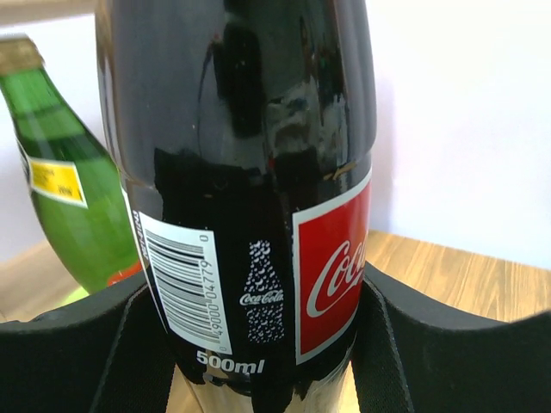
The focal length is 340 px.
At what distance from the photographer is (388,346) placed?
0.08m

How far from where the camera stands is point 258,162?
0.06 m

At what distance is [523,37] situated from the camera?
16.57 inches

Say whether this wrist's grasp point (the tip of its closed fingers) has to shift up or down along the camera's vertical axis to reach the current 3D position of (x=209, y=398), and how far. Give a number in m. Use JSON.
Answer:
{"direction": "down", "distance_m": 0.034}

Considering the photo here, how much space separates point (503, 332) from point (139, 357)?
0.280 ft

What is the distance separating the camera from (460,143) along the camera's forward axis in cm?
52.6

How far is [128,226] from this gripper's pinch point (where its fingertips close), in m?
0.13

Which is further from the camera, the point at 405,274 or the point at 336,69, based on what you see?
the point at 405,274

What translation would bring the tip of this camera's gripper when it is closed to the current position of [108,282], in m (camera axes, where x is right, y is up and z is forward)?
(-0.115, -0.033, 0.089)

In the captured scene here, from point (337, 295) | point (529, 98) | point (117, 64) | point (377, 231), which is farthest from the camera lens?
point (377, 231)

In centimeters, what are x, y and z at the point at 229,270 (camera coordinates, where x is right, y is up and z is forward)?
(-1.0, -1.2, 6.8)

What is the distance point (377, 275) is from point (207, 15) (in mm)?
84

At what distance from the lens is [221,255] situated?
66 millimetres

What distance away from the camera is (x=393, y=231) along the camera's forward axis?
67.6 centimetres

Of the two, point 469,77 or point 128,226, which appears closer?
point 128,226

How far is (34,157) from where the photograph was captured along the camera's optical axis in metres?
0.20

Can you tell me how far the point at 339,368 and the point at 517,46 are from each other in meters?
0.51

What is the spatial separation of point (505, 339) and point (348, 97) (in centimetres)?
4.6

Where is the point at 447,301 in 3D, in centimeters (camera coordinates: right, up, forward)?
(24.0, -12.9, 47.4)

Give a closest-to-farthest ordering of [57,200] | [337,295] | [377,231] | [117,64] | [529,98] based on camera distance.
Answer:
1. [117,64]
2. [337,295]
3. [57,200]
4. [529,98]
5. [377,231]

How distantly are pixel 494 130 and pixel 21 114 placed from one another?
55.6 centimetres

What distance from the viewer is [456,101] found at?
499 millimetres

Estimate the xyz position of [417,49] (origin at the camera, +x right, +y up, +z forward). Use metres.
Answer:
(0.206, 0.238, 0.493)

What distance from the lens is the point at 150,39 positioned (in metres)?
0.06

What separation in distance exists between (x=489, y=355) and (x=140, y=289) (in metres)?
0.08

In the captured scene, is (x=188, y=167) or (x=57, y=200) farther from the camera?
(x=57, y=200)

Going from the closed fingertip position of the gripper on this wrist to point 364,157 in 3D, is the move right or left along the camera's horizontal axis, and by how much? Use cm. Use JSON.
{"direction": "right", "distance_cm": 2.5}
